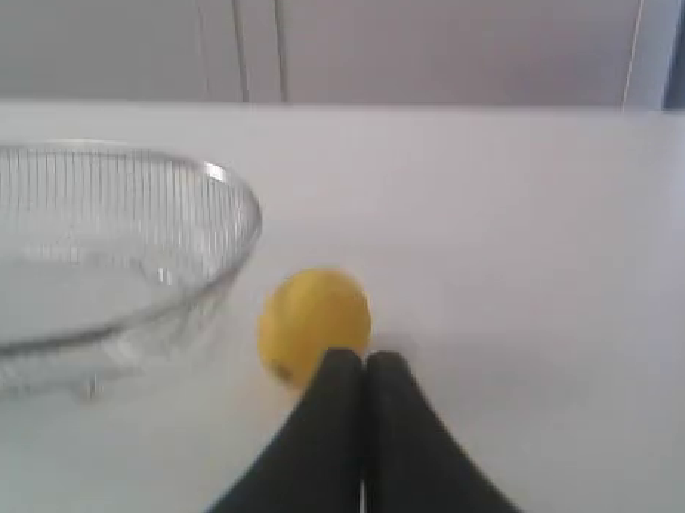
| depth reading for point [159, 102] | 108 cm |
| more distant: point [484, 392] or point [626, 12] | point [626, 12] |
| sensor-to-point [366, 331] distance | 39 cm |
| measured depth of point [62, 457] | 37 cm |
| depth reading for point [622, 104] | 98 cm |
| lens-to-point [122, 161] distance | 52 cm |
